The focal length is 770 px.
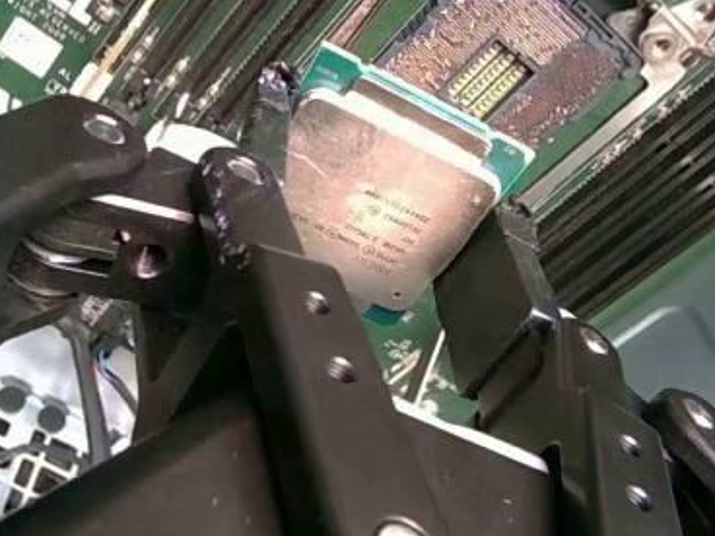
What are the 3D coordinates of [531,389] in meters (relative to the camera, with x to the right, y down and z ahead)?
(0.026, 0.018, 0.116)

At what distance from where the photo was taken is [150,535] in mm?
63

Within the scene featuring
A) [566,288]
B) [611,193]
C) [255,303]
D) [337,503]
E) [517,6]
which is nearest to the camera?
[337,503]

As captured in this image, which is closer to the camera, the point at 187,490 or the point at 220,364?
the point at 187,490

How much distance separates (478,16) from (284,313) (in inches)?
4.91

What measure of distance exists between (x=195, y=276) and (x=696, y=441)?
2.96 inches

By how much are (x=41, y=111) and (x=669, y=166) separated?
17.1 centimetres

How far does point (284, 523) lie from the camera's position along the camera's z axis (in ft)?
0.229

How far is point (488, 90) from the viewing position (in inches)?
7.71

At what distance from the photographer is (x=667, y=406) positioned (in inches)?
4.58

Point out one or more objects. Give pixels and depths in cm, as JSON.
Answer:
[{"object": "cpu", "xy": [391, 204], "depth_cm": 14.3}]

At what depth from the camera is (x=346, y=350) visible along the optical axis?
0.277 feet

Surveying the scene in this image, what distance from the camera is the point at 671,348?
22.8cm

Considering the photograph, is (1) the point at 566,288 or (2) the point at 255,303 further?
(1) the point at 566,288

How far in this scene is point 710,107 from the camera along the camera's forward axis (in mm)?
203

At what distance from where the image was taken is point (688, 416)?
0.115 m

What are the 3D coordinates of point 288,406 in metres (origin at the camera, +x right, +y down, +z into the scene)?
(-0.007, 0.013, 0.075)

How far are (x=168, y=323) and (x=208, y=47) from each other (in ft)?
0.313
